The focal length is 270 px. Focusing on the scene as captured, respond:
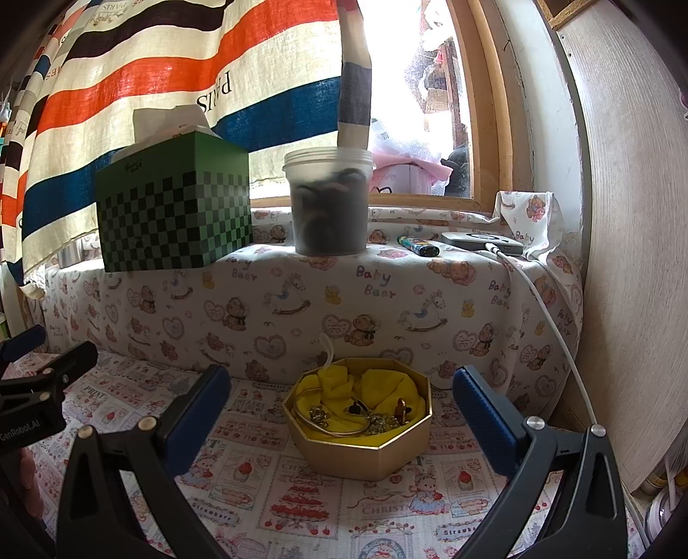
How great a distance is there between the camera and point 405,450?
160 mm

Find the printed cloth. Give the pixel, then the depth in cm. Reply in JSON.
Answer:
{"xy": [300, 494], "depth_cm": 14.7}

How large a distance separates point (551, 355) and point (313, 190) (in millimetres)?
338

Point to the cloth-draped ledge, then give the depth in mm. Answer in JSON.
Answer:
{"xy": [387, 283], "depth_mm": 233}

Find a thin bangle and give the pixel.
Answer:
(331, 423)

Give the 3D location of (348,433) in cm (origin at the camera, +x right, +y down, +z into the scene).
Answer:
(0.5, 11.1, 18.3)

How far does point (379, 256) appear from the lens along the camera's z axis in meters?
0.246

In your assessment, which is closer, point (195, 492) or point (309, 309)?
point (195, 492)

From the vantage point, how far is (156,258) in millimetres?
225

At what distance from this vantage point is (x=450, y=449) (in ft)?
0.604

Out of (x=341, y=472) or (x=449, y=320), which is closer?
(x=341, y=472)

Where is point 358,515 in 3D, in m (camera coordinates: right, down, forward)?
(0.011, 0.151, 0.128)

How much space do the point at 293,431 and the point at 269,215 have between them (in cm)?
26.9

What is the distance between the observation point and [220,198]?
248 mm

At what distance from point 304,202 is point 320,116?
0.343ft

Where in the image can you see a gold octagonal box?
(363, 434)

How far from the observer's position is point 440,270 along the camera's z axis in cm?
22.8

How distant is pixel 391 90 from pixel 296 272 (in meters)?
0.379

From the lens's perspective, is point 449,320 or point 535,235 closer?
point 449,320

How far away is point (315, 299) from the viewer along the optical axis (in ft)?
0.820

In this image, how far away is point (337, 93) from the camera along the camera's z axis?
0.715ft
